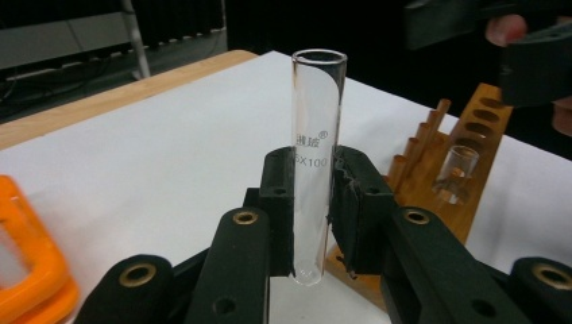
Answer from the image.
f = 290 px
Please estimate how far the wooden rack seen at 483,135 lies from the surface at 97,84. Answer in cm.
The 3D distance between the wooden rack seen at 483,135 and the surface at 97,84 comes to 196.7 centimetres.
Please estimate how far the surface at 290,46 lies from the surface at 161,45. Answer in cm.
The 3D distance between the surface at 290,46 and the surface at 161,45 comes to 134.9 centimetres.
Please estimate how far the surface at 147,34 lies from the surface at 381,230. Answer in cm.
The 3D distance between the surface at 147,34 and the surface at 381,230 comes to 238.3 centimetres.
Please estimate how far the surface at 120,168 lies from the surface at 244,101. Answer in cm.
The 3D distance between the surface at 120,168 and the surface at 244,101 comes to 18.8 centimetres.
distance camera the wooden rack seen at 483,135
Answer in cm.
The wooden rack seen at 483,135 has a depth from the camera of 24.1 centimetres.
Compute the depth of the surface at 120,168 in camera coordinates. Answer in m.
The camera sees the surface at 120,168 at a depth of 0.301 metres.
